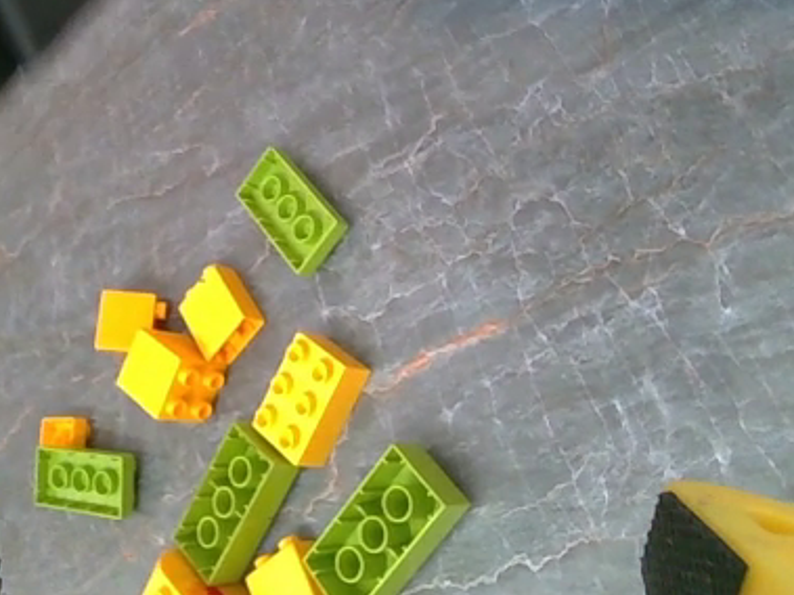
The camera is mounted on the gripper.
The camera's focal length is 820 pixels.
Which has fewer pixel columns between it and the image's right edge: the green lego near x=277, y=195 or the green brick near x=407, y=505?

The green brick

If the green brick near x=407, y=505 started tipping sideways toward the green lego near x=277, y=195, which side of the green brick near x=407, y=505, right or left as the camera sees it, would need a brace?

Left

